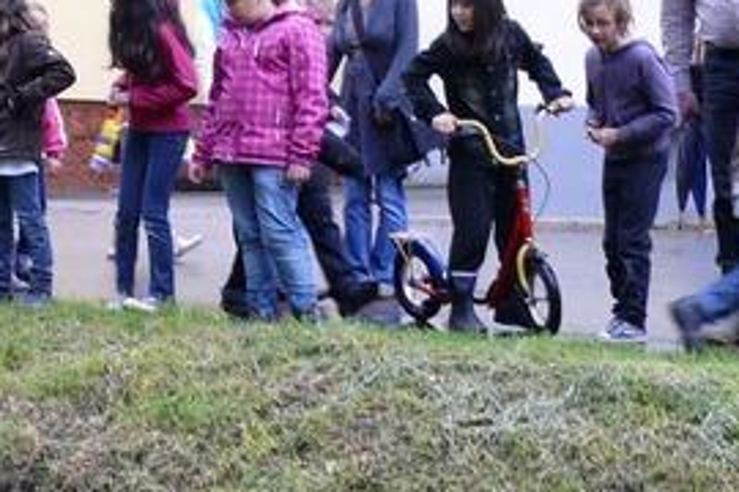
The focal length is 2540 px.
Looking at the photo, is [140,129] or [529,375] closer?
[529,375]

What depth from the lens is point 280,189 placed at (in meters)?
10.7

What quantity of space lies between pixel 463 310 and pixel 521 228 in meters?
0.43

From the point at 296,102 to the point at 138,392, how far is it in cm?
221

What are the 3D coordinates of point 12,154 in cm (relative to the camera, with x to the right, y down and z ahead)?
(-161, -41, 1142)

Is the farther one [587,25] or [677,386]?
[587,25]

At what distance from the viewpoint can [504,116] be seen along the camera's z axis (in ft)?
35.2

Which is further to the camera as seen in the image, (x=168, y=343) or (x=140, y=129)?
(x=140, y=129)

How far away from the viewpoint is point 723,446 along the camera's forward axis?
7.65 m

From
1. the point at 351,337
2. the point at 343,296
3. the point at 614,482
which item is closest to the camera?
the point at 614,482

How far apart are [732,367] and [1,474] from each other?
2.50m

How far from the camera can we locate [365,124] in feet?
39.1

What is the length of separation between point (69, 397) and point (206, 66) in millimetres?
7994

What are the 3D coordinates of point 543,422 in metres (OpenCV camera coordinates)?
(0.55, 0.56, 8.04)

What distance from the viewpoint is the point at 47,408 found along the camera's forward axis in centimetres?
886

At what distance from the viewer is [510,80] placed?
423 inches

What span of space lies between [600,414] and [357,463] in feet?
2.62

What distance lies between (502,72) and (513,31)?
250 mm

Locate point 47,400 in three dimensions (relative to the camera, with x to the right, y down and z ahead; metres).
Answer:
(-1.14, 0.55, 8.94)

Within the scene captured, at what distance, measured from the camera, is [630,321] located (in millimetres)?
10477

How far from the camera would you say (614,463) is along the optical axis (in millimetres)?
7688

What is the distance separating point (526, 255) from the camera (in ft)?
35.5

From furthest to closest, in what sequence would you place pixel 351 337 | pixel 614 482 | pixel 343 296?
pixel 343 296, pixel 351 337, pixel 614 482
